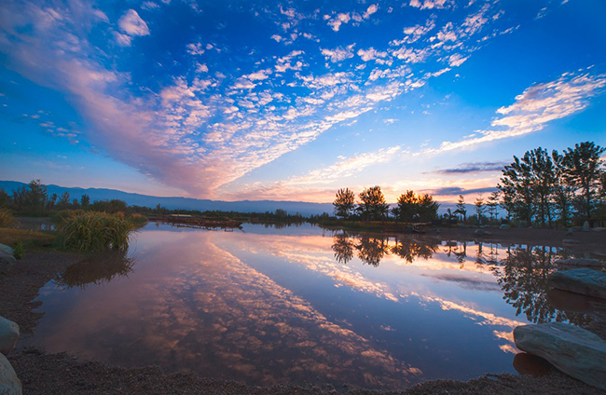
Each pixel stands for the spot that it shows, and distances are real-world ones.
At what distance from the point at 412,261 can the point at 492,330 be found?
6.78 m

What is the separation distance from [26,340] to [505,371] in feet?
21.7

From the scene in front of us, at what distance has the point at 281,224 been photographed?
40.4 meters

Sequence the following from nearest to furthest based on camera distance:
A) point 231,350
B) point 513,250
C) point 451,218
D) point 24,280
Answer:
point 231,350, point 24,280, point 513,250, point 451,218

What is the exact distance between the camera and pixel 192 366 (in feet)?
9.71

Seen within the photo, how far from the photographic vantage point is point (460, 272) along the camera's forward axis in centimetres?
916

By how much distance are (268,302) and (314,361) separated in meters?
2.31

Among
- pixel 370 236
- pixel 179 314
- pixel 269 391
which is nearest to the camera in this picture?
pixel 269 391

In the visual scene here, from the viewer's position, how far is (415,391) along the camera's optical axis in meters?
2.65

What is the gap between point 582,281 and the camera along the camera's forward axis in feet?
21.9

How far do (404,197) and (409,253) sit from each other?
34.7 metres

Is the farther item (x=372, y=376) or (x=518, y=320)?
(x=518, y=320)

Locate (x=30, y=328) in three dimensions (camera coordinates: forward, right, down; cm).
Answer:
(374, -426, 204)

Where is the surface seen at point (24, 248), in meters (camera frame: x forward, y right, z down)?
(8.86, -10.30, 1.88)

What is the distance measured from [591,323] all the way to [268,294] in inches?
258

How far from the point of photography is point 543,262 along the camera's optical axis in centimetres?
1138

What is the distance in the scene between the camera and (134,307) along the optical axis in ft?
15.4

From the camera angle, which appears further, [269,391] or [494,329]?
[494,329]

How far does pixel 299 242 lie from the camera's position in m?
16.5

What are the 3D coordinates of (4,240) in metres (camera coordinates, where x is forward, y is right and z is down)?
(8.62, -10.76, 1.56)

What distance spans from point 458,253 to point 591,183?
1155 inches

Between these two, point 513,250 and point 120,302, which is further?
point 513,250

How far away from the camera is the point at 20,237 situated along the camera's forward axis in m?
9.78
